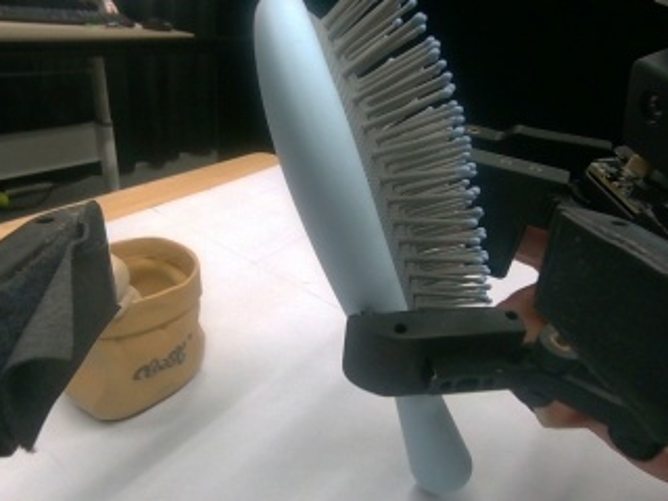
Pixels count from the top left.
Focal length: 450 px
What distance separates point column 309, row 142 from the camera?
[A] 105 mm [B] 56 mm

[A] 105 mm

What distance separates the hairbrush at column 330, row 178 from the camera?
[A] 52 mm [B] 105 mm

[B] 105 mm

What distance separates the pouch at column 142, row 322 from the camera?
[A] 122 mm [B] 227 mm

[B] 227 mm

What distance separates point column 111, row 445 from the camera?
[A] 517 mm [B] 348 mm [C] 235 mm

[C] 235 mm

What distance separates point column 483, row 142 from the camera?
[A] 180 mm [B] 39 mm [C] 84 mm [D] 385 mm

[A] 180 mm

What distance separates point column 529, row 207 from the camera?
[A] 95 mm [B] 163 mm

[B] 163 mm

